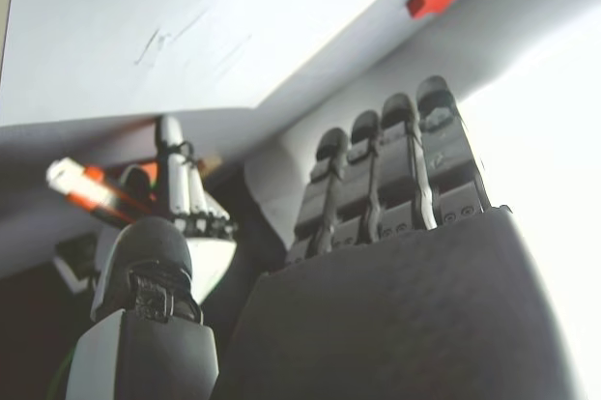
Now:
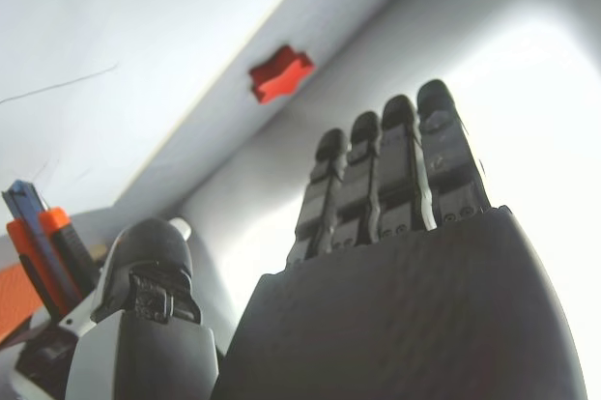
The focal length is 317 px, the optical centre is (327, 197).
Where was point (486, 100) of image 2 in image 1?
out of view
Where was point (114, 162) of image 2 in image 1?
[284, 55]
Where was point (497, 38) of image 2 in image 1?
out of view
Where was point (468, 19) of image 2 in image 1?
out of view
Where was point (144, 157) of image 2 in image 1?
[302, 58]
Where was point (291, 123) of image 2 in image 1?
[416, 52]
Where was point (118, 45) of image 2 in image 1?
out of view
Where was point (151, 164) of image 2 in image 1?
[300, 69]
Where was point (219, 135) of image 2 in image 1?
[355, 54]
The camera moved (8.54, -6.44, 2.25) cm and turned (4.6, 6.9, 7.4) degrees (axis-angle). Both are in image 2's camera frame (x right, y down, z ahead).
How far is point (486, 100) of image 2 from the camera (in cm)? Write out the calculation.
Same point in image 1: out of view, so can't triangulate
Depth by eye: about 30.2 cm
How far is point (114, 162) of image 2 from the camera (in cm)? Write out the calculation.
Same point in image 1: (284, 55)
Lens distortion: small
With the camera's turn undone = (284, 55) rotated by (-4.6, -6.9, -7.4) degrees = (230, 90)
Shift in x = 230 - 114 = 116 px
Pixels from centre = 230 - 327 = -97 px
Depth = (focal length * move right - pixels from centre * move ahead) / shift = (317 * 8.54 - (-97) * 2.25) / 116 = (2707.18 - (-218.25)) / 116 = 2925.43 / 116 = 25.2 cm
